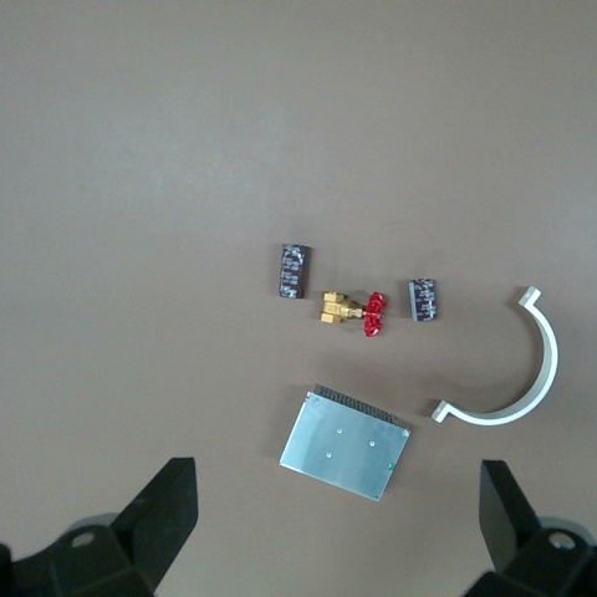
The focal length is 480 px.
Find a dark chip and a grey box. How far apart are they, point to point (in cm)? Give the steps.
Dark chip: pixel (294, 274), depth ≈ 55.2 cm
Grey box: pixel (346, 442), depth ≈ 56.9 cm
Difference in the image plane ≈ 20.6 cm
Depth difference = 56.9 − 55.2 = 1.7 cm
Total distance = √(difference in the image plane² + depth difference²) = √(20.6² + 1.7²) = 20.7 cm
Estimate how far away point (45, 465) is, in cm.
60.6
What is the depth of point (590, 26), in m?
0.546
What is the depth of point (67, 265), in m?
0.572
